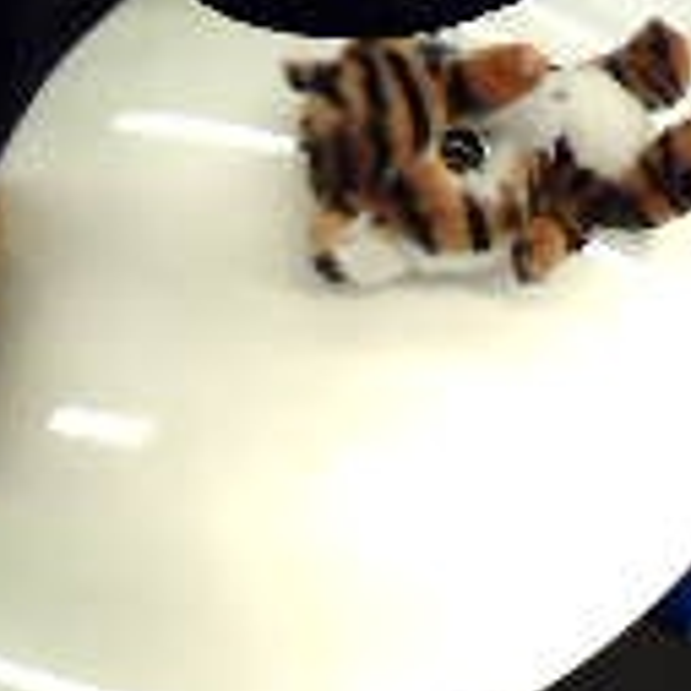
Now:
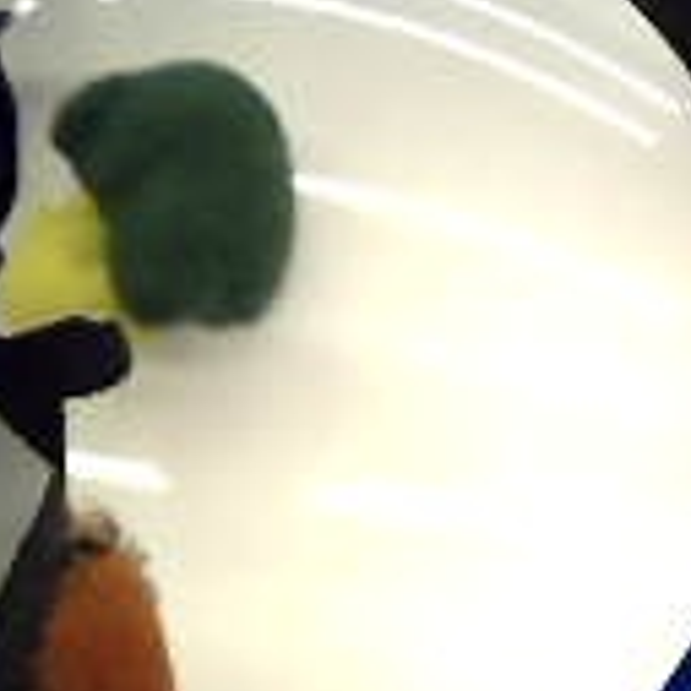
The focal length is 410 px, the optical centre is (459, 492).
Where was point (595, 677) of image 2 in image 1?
[685, 385]
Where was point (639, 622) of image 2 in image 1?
out of view
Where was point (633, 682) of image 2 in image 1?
out of view
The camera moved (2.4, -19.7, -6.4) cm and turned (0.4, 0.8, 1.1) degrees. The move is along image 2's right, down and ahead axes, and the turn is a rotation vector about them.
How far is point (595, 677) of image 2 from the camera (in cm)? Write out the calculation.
In image 1: (685, 385)
Lens distortion: too large to triangulate
Depth by eye: about 27.5 cm
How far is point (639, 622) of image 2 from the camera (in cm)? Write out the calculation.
In image 1: out of view, so can't triangulate
Depth by eye: about 28.5 cm
